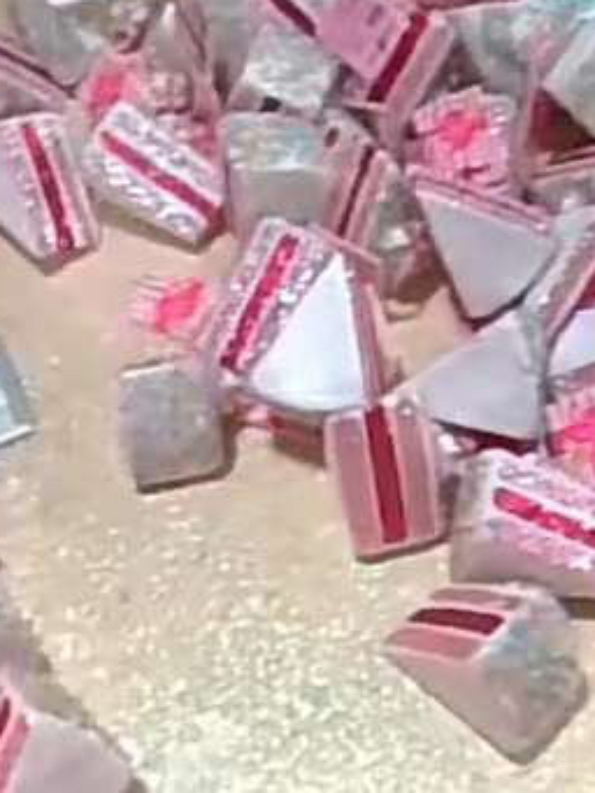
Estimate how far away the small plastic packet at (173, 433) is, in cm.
71.5
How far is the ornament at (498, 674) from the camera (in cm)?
61.6
